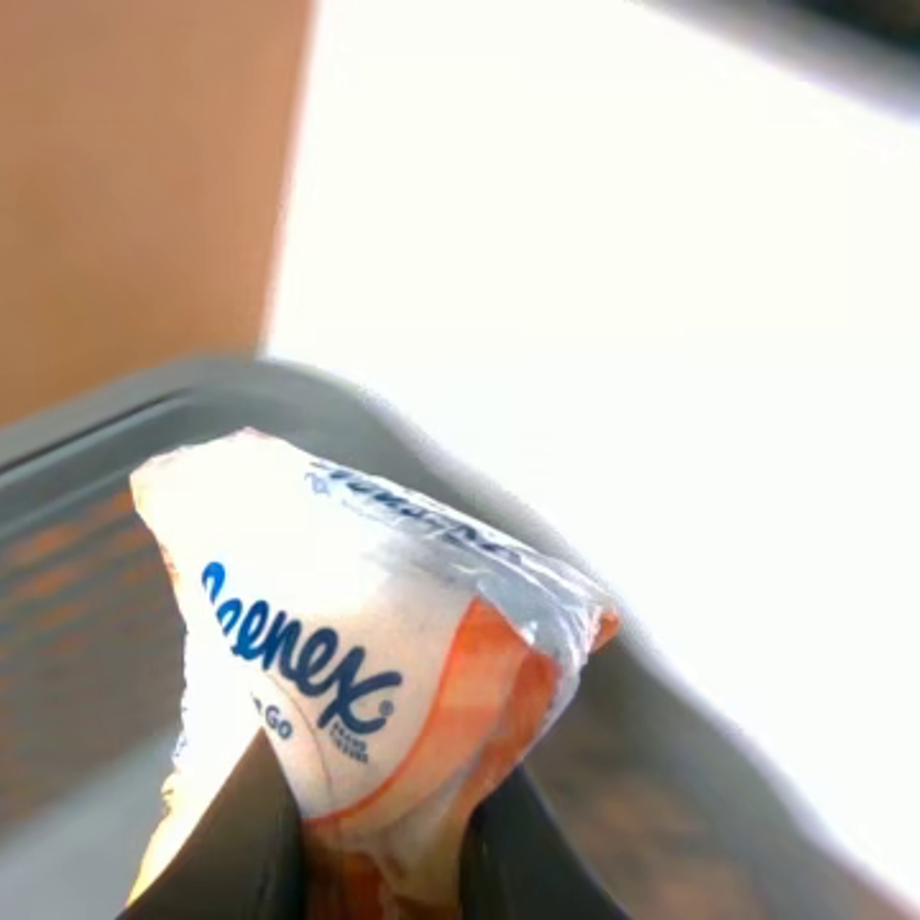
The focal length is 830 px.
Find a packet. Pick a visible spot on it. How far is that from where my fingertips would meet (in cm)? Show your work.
Where the fingertips would meet: at (357, 755), depth ≈ 9.5 cm
Packet: at (394, 635), depth ≈ 7.6 cm
Forward = object depth − fingertip depth = 7.6 − 9.5 = -1.9 cm
Right of the fingertips ≈ 0.4 cm
Down from the fingertips ≈ -1.8 cm
Total distance = √(forward² + right² + down²) = √((-1.9)² + 0.4² + (-1.8)²) = 2.6 cm
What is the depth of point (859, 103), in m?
0.326
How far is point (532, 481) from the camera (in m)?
0.540
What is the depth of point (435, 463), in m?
0.291
